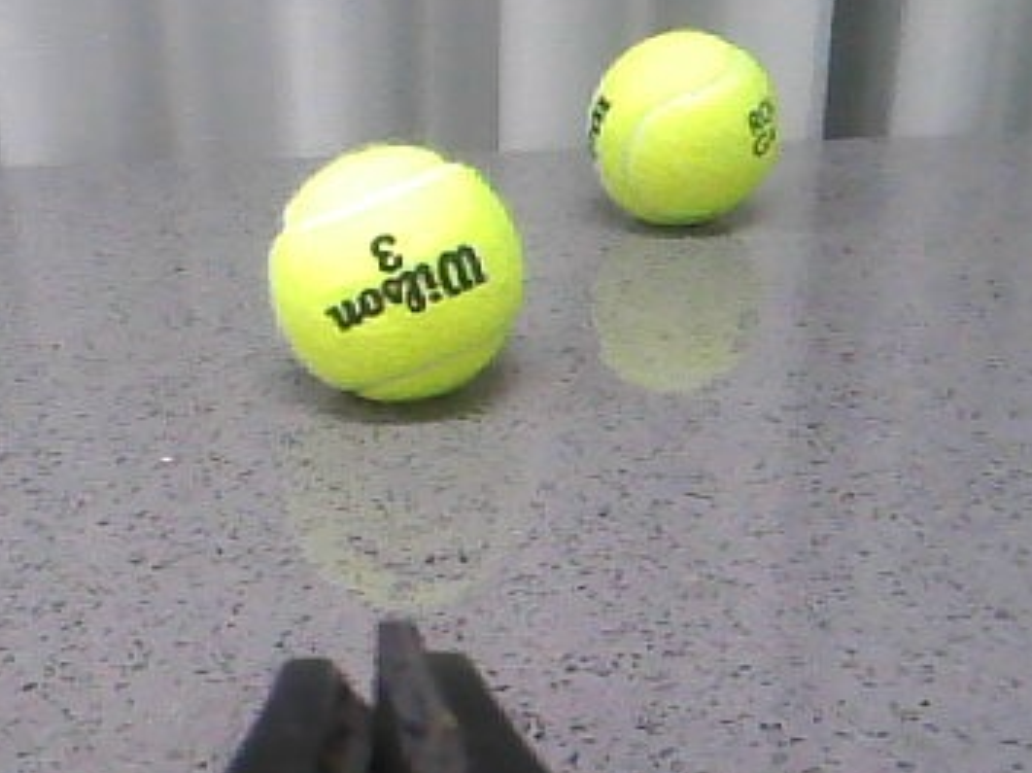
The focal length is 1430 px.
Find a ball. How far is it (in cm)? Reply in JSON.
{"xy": [395, 263], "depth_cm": 35.3}
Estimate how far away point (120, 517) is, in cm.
33.6
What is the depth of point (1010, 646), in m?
0.270
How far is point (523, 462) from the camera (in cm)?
35.1
